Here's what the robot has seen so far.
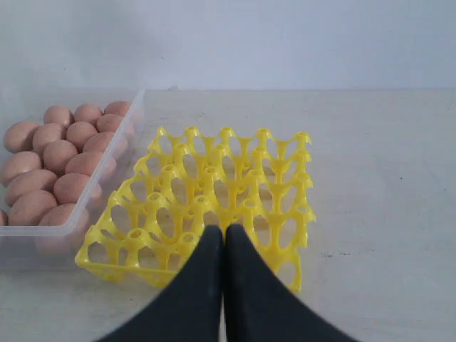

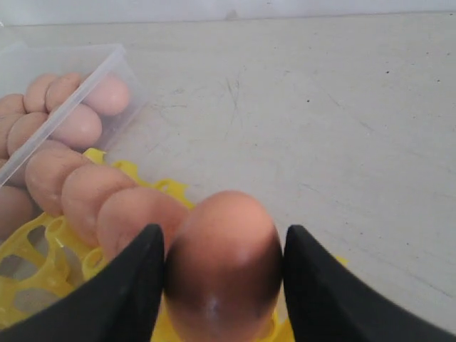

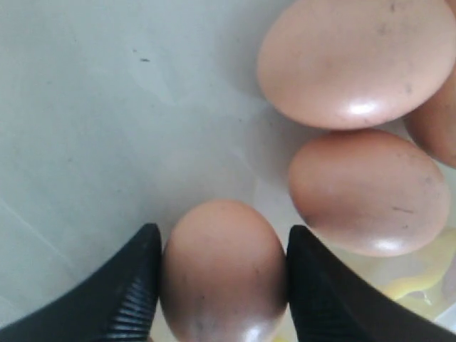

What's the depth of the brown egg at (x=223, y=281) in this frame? 9.5 cm.
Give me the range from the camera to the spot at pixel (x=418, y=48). 8.7 cm.
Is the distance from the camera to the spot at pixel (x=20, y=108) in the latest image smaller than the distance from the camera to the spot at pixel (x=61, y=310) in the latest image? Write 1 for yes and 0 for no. 0
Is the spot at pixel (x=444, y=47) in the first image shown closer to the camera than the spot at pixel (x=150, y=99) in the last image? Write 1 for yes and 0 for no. 0
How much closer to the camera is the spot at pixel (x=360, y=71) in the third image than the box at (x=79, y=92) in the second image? 20.1 cm.
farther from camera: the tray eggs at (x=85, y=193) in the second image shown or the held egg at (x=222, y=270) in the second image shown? The tray eggs.
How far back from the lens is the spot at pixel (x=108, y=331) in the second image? 6.5 cm.
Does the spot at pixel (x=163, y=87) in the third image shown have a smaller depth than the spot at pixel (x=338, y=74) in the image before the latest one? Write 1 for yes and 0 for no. 1
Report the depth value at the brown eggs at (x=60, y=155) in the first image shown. 43.2 cm.
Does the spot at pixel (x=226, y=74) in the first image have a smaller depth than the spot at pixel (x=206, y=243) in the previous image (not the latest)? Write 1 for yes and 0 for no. 0
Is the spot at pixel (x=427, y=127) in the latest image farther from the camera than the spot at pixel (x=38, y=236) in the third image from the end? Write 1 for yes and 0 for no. 0
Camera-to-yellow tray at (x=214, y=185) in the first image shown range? 43.8 cm.
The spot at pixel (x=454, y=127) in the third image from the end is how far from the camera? 53.1 cm.
